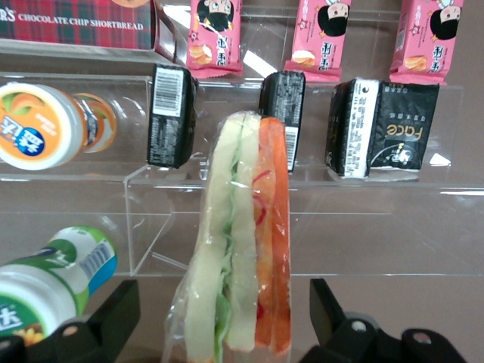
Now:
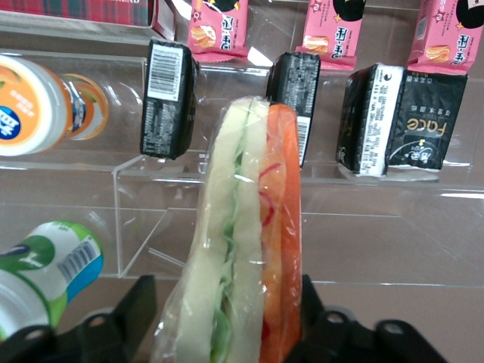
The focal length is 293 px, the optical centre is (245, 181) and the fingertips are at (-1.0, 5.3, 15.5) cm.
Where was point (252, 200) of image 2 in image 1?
[247, 202]
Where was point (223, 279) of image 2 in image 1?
[224, 269]
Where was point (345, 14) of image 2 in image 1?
[329, 30]
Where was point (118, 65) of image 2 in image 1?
[124, 83]
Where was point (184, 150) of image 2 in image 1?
[186, 159]
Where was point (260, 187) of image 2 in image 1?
[253, 191]
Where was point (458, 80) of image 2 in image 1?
[431, 89]
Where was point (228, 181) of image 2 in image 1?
[226, 187]
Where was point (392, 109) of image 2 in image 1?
[371, 118]
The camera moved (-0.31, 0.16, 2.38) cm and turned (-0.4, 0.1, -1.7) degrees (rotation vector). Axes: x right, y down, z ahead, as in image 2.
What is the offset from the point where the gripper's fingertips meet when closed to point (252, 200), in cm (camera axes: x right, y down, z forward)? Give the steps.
In image 1: (247, 202)
Lens distortion: small
Without the rotation = (247, 202) rotated by (0.4, -0.1, 1.7) degrees = (246, 200)
Parallax in x = 246 - 252 = -6 px, too small to triangulate
Depth by eye ≈ 13.7 cm
Right of the camera = (x - centre x) × depth / focal length = (252 - 245) × 13.7 / 293 = 0.3 cm
Down from the camera = (y - centre y) × depth / focal length = (200 - 181) × 13.7 / 293 = 0.9 cm
From the fingertips = (right, down, depth) - fingertips = (0.3, 0.9, 13.7) - (-1.0, 5.3, 15.5) = (1.3, -4.4, -1.8) cm
If I closed now, would that point be between the fingertips? no
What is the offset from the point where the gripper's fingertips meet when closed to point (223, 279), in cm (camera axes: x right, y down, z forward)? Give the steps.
In image 1: (224, 269)
Lens distortion: small
Without the rotation = (224, 269) rotated by (0.4, -0.1, 1.7) degrees = (221, 266)
Parallax in y = 266 - 279 = -13 px
Pixels from centre = 266 - 181 = 85 px
Depth = (focal length × move down - pixels from centre × move ahead) / parallax = (293 × 0.16 - 85 × 2.38) / (-13) = (46.88 - 202.3) / (-13) = -155.42 / (-13) = 12.0 cm
Right of the camera = (x - centre x) × depth / focal length = (223 - 245) × 12.0 / 293 = -0.9 cm
Down from the camera = (y - centre y) × depth / focal length = (279 - 181) × 12.0 / 293 = 4.0 cm
From the fingertips = (right, down, depth) - fingertips = (-0.9, 4.0, 12.0) - (-1.0, 5.3, 15.5) = (0.1, -1.3, -3.5) cm
If I closed now, would that point be between the fingertips? maybe
